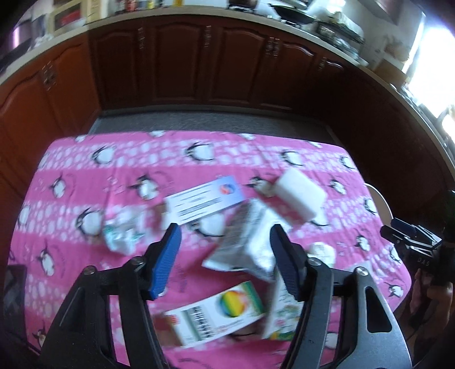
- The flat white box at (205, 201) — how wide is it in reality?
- 4.6 cm
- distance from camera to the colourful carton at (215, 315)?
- 15.3 cm
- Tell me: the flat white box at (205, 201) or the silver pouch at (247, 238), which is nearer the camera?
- the silver pouch
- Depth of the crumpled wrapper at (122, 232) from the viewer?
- 18.3 cm
